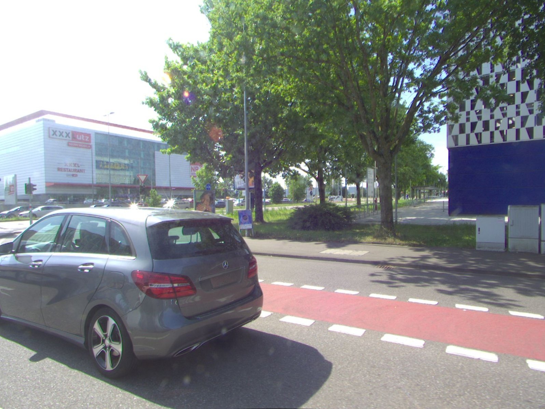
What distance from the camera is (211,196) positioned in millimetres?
22528

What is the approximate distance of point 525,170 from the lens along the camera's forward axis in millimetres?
22046

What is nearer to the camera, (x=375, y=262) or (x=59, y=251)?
(x=59, y=251)

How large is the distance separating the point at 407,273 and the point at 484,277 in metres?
1.72

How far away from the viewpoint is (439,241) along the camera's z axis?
41.2 ft

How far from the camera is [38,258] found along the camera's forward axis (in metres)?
3.70

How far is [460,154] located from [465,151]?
0.37 m

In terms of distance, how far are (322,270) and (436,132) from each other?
11216 millimetres

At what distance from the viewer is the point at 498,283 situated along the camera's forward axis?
7110 mm

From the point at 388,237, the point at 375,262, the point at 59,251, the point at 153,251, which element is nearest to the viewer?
the point at 153,251

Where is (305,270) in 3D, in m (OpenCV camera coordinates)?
(0.86, 1.65, 8.67)

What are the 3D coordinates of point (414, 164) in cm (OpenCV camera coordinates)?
(2262, -616, 5350)

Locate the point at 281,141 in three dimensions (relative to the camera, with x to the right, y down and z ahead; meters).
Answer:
(0.60, -3.93, 21.67)

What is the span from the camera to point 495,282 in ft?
23.7

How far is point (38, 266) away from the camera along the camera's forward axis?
3.72 metres

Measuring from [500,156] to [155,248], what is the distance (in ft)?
85.3

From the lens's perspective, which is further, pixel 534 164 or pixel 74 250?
pixel 534 164

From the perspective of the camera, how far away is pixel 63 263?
3.43 m

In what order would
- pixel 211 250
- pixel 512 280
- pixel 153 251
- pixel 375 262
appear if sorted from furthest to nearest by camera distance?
pixel 375 262 > pixel 512 280 > pixel 211 250 > pixel 153 251

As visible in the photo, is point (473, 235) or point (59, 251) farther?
point (473, 235)

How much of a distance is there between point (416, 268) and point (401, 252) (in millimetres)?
2046

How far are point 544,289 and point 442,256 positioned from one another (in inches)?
136

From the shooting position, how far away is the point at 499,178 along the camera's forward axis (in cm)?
2277
